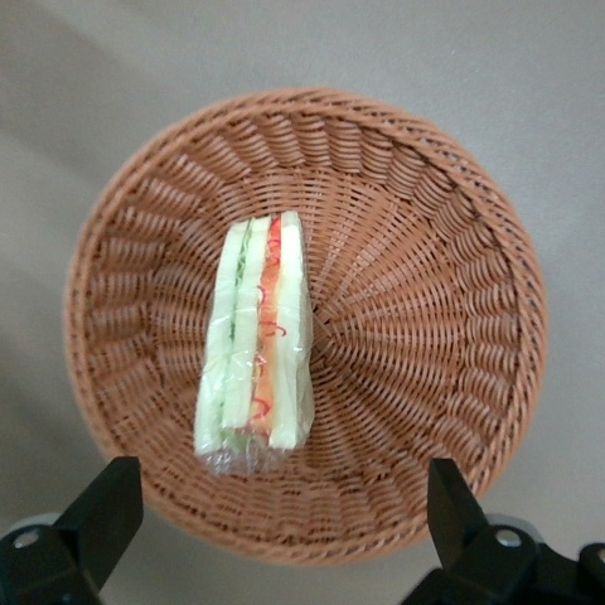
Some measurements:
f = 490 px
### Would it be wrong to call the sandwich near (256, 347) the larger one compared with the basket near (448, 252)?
yes

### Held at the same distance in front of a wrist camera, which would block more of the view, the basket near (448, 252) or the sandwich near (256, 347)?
the basket

